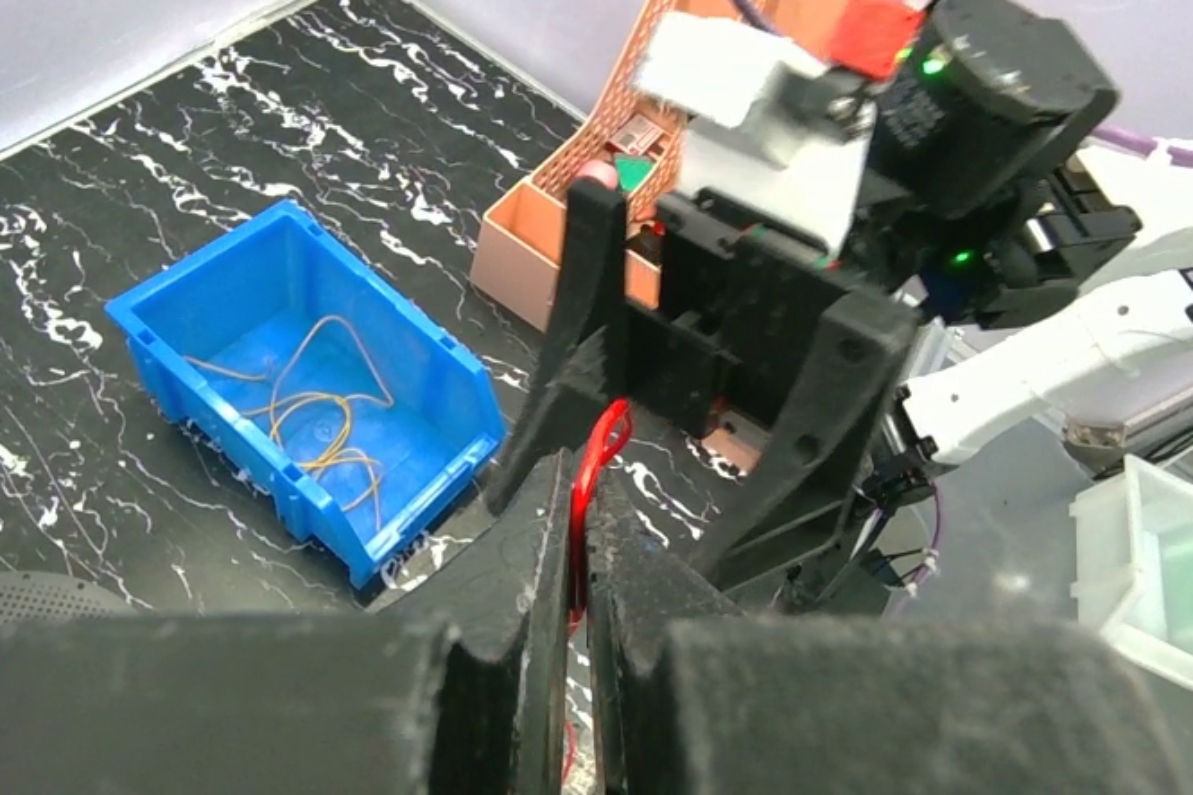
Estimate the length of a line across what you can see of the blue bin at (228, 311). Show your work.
True size ≈ 25.1 cm
Edges: (185, 259), (447, 506)
Size in pixels = sqrt((447 - 185)^2 + (506 - 259)^2) = 360 px
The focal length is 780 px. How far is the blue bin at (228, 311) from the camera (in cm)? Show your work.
Depth = focal length * true size / size in pixels = 780 * 25.1 / 360 = 54.4 cm
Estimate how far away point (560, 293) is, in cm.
27.4
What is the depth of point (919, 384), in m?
0.595
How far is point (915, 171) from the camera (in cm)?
26.5
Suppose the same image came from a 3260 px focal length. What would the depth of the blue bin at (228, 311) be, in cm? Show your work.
Depth = focal length * true size / size in pixels = 3260 * 25.1 / 360 = 227.3 cm
